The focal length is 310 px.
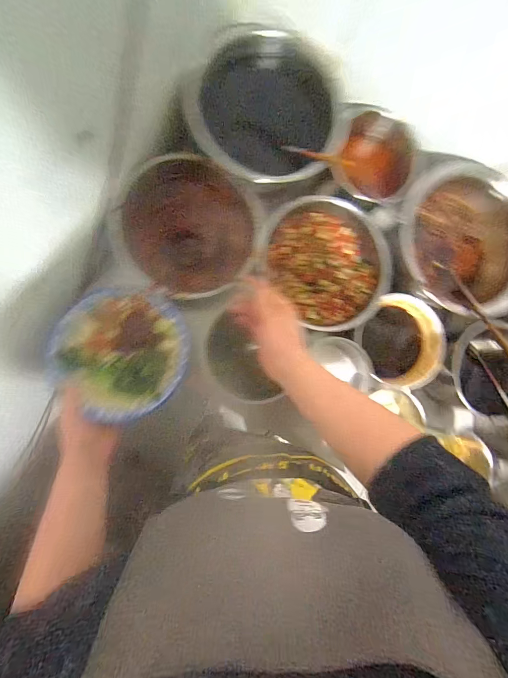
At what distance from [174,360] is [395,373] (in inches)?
18.14

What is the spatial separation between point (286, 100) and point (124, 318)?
46.1cm

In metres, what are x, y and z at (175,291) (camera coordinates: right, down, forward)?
(-0.130, -0.079, 0.521)

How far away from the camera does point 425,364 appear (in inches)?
24.10

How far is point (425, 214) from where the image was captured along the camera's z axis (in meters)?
0.640

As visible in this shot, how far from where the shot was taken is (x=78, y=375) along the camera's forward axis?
0.466 metres

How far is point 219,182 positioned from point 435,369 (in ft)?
1.701

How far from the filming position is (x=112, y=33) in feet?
1.115

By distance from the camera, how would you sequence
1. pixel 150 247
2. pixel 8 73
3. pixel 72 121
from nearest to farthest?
pixel 8 73 → pixel 72 121 → pixel 150 247

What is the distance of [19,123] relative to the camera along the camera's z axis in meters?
0.301

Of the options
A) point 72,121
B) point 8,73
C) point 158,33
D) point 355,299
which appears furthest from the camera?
point 355,299

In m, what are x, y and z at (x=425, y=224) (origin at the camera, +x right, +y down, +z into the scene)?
(0.352, -0.236, 0.643)

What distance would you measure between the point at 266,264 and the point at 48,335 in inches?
14.54

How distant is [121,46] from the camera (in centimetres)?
35.6

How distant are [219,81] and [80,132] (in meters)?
0.278

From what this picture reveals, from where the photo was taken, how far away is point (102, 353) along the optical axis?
479 mm

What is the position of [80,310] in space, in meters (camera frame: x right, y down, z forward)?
(-0.268, -0.044, 0.484)

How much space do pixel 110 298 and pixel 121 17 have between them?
336 mm

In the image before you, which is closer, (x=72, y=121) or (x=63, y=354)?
(x=72, y=121)

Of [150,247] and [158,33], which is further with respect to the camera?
[150,247]

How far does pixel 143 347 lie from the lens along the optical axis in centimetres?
49.6

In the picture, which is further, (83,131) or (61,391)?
(61,391)

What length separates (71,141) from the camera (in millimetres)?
365
